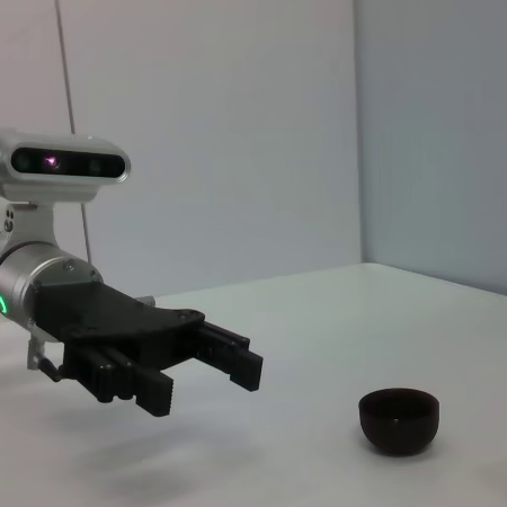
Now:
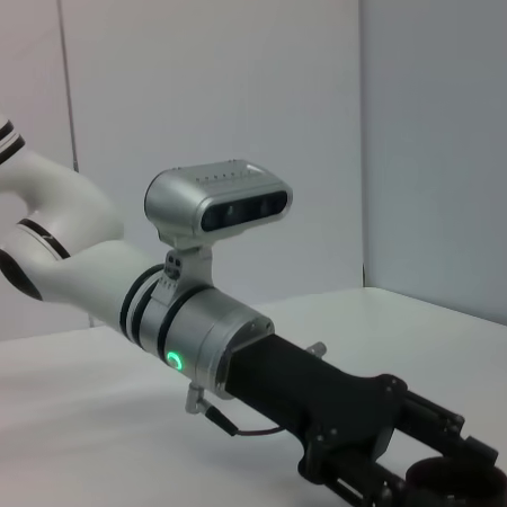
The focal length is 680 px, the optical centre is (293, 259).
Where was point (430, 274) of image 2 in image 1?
[426, 247]
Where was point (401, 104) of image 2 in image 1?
[394, 79]
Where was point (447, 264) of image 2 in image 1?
[443, 236]
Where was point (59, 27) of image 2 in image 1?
[52, 8]
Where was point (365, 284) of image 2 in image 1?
[363, 260]
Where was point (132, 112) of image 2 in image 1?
[127, 91]
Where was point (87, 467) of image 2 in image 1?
[102, 434]
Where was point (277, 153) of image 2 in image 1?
[272, 131]
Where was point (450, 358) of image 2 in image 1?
[449, 326]
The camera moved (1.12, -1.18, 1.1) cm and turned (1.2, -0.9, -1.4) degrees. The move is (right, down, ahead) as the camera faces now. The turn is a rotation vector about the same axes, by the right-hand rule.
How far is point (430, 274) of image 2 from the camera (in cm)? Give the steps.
Match in image 1: (426, 247)
Lens distortion: small
Corrected for the turn = (426, 247) rotated by (-1.2, 0.9, 1.4) degrees = (437, 265)
Shift in y = 265 - 274 = -9 px, too small to triangulate
Depth ≈ 89.3 cm
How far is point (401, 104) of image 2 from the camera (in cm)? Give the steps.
Match in image 1: (394, 79)
Lens distortion: small
Corrected for the turn = (394, 79) rotated by (-1.2, 0.9, 1.4) degrees = (409, 96)
Shift in x = 409 - 401 = 8 px, too small to triangulate
Depth ≈ 89.8 cm
